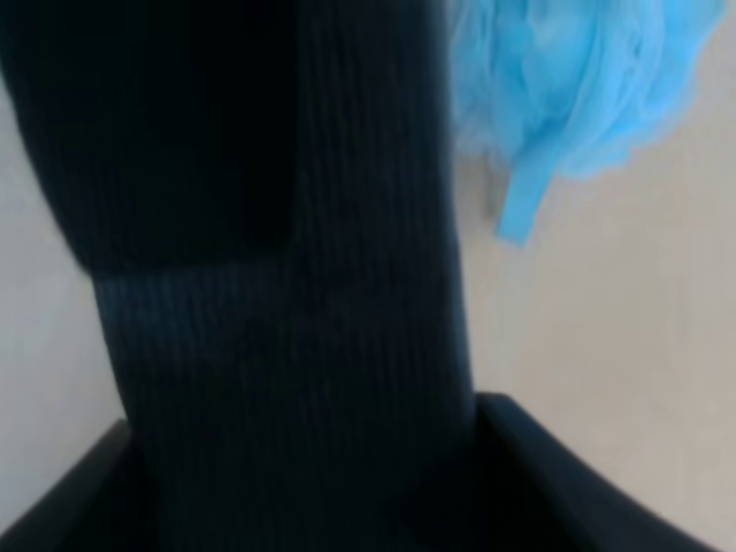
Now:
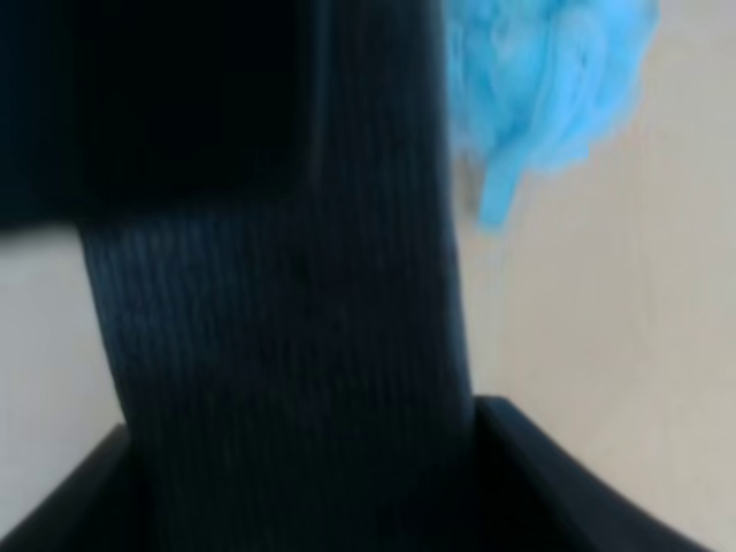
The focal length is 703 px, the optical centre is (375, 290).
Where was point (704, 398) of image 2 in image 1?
out of view
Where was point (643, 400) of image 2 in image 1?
[674, 438]
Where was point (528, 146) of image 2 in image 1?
[563, 148]
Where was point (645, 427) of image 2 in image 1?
[675, 468]
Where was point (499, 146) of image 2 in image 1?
[528, 147]
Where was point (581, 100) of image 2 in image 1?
[630, 97]
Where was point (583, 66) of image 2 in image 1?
[636, 55]
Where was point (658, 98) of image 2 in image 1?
[705, 93]
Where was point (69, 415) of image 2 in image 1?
[12, 446]
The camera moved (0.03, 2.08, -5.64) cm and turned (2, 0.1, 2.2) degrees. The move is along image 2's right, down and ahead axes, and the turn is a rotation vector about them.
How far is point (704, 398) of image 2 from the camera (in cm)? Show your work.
Match in image 1: out of view, so can't triangulate
Depth by eye ≈ 48.2 cm
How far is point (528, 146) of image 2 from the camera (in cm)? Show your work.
Match in image 1: (563, 148)
Lens distortion: small
Corrected for the turn = (563, 148) rotated by (-2, -0.1, -2.2) degrees = (555, 166)
Disparity in x = 555 - 528 = 27 px
Pixels from centre = 555 - 375 = 180 px
Depth = (focal length * move right - pixels from centre * move ahead) / disparity = (703 * 0.03 - 180 * (-5.64)) / 27 = (21.09 - (-1015.2)) / 27 = 1036.29 / 27 = 38.4 cm
